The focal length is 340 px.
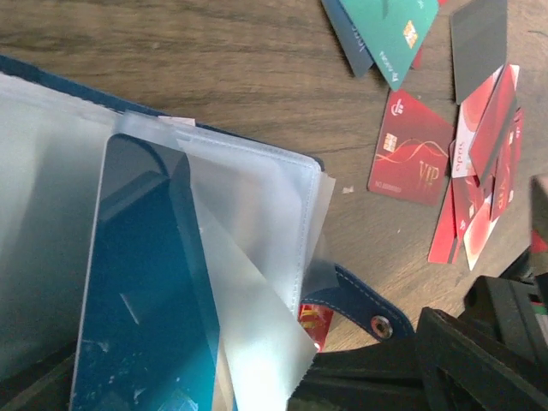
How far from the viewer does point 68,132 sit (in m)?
0.073

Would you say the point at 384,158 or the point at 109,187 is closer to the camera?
the point at 109,187

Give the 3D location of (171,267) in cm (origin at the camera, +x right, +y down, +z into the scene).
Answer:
(-2.3, 1.3, 7.2)

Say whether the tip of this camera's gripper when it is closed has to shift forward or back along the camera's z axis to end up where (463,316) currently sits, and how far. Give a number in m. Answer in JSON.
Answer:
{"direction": "forward", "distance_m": 0.022}

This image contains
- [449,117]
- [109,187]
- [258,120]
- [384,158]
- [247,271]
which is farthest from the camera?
[449,117]

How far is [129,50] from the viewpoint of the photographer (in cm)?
8.5

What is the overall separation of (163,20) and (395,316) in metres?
0.121

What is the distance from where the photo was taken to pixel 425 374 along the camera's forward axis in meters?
0.090

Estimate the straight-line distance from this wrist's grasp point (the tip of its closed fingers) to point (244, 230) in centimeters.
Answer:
3.1

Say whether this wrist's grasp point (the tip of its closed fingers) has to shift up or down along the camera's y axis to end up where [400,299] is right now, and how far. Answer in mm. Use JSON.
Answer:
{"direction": "down", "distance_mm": 26}

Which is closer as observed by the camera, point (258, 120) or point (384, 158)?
point (258, 120)

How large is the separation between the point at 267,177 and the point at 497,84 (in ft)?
0.787

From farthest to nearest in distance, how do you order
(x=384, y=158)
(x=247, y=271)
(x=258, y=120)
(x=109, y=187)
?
(x=384, y=158), (x=258, y=120), (x=247, y=271), (x=109, y=187)

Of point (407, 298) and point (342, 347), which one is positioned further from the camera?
point (407, 298)

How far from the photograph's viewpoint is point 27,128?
68 mm

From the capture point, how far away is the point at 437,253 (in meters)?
0.247

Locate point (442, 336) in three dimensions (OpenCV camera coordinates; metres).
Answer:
(0.040, 0.031, 0.081)

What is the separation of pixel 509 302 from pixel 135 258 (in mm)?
122

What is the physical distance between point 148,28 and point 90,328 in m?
0.074

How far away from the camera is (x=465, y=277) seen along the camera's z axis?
30.4 centimetres

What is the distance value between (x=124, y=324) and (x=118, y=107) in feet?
0.169

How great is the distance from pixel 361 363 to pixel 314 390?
0.018 metres

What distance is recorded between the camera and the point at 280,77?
11.9 centimetres

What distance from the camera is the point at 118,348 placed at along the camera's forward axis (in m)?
0.066

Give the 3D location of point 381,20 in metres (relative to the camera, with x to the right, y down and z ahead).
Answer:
(0.045, -0.081, 0.144)

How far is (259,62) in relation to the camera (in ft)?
0.367

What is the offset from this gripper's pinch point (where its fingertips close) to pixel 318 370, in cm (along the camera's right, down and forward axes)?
(1.3, 2.1, 2.0)
